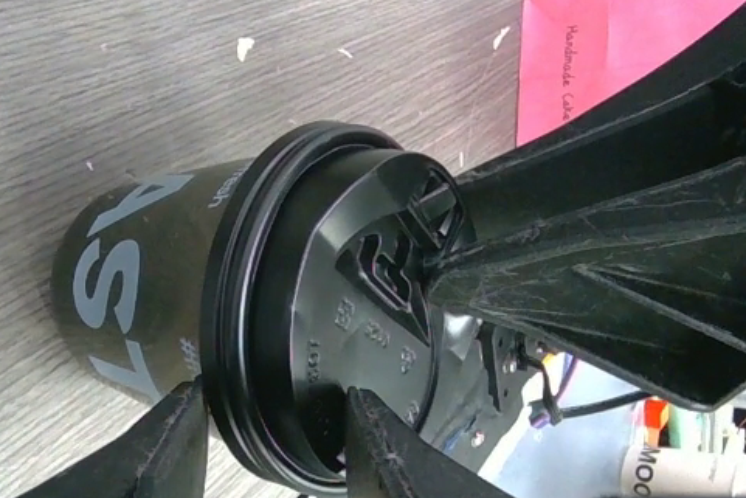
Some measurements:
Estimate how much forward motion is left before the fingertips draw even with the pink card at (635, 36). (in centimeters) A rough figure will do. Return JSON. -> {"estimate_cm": 30}
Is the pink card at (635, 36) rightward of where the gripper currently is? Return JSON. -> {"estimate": true}
